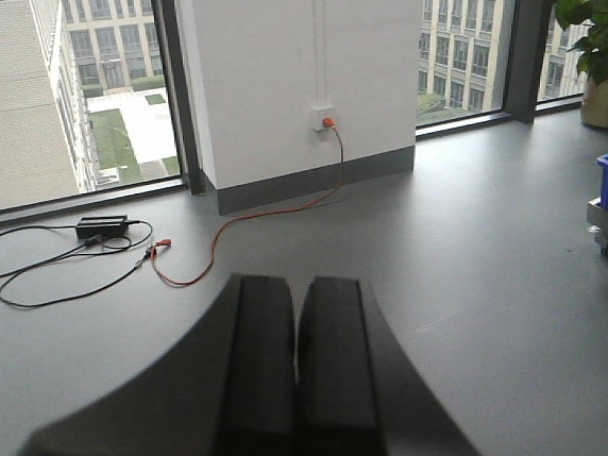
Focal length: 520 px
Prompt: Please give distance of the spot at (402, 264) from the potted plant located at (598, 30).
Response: About 169cm.

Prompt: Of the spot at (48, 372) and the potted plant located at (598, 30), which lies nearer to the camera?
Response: The spot at (48, 372) is the nearer one.

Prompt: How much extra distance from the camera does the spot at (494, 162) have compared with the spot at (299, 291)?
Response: 72cm farther.

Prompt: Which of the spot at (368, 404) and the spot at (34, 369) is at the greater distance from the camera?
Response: The spot at (34, 369) lies farther out.

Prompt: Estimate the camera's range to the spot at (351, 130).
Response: The spot at (351, 130) sits about 214cm away.

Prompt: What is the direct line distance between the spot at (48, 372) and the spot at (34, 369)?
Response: The distance is about 4cm.

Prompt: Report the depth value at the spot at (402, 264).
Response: 170cm from the camera.

